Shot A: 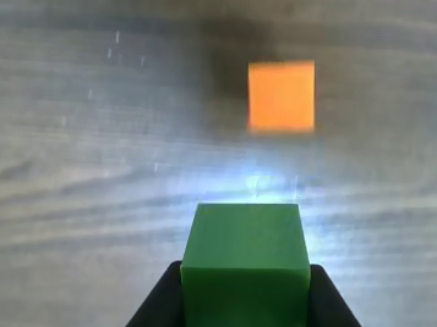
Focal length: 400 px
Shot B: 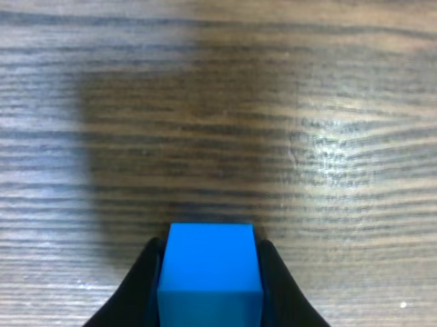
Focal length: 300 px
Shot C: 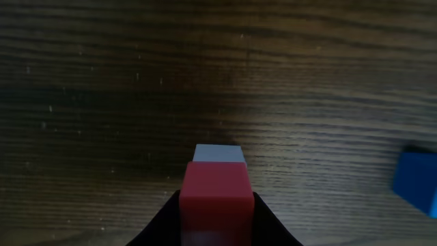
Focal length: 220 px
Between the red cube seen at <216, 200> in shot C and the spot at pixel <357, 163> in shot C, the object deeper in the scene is the spot at pixel <357, 163> in shot C.
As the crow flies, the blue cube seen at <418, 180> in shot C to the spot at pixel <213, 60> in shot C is 128 mm.
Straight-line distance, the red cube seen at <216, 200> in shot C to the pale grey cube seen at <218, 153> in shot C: 41 mm.
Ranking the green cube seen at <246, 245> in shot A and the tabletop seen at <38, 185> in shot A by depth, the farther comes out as the tabletop.
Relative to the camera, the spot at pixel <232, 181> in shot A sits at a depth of 250 mm.
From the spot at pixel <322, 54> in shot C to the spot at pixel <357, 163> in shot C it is 68 mm.
